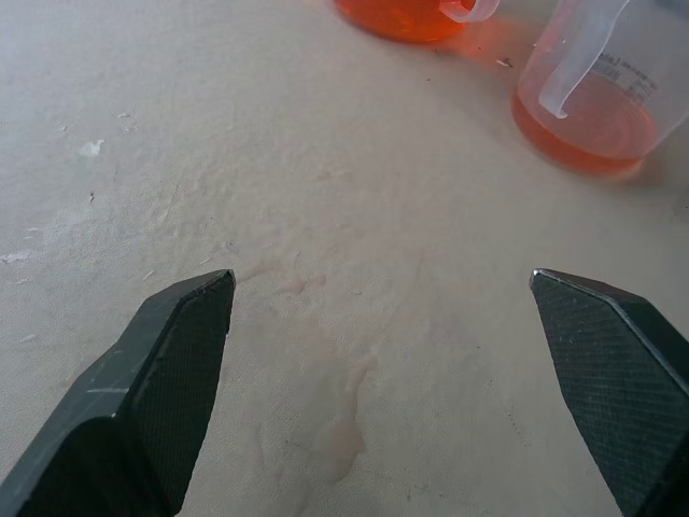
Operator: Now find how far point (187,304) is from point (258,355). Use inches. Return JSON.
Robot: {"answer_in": 2.0}
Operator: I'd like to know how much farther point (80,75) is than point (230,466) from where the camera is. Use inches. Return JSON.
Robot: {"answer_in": 2.7}
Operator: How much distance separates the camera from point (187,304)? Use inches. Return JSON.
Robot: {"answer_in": 3.0}
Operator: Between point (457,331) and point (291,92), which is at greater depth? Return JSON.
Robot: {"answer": "point (291,92)"}
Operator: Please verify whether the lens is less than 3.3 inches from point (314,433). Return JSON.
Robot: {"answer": false}
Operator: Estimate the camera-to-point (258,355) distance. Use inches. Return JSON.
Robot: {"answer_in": 4.8}
